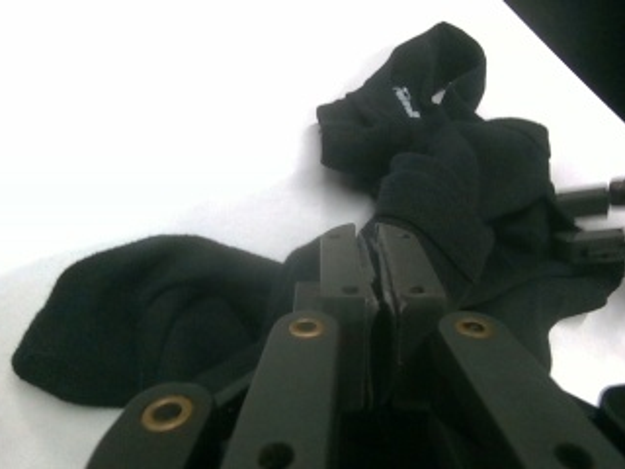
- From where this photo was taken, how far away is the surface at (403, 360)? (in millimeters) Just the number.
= 79
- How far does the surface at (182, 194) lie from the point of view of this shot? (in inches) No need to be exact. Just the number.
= 8
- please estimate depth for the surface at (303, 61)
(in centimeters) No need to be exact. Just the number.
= 29
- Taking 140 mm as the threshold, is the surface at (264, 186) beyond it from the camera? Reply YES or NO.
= YES
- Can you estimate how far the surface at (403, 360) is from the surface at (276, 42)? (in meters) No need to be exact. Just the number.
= 0.27
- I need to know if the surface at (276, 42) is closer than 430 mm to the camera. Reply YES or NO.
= YES
